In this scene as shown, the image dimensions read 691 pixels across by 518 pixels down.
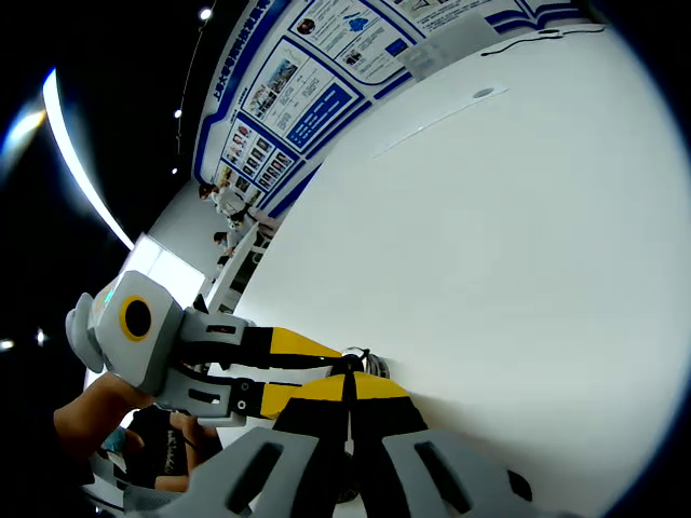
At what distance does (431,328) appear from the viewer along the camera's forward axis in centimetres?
12.9

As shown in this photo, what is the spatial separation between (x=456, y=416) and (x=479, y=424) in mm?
14

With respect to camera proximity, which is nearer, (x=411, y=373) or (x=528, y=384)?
(x=528, y=384)

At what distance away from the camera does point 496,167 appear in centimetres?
15.3

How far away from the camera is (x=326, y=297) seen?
247 millimetres

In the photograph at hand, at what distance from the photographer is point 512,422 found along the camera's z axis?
6.3cm

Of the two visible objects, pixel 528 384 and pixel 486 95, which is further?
pixel 486 95

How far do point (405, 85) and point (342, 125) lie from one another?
81.3 cm

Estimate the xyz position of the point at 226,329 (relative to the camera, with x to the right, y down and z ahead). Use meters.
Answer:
(-0.091, 0.046, 0.146)

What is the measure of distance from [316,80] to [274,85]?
50.2 centimetres

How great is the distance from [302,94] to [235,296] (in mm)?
2916

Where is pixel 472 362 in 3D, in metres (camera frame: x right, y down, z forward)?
(0.063, 0.048, 0.097)

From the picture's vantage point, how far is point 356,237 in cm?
27.1

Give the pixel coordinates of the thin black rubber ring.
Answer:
(357, 355)

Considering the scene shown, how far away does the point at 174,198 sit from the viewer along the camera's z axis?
3.37 m

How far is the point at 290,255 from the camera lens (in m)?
0.44

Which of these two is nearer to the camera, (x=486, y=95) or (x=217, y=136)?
(x=486, y=95)

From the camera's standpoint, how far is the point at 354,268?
23.5cm
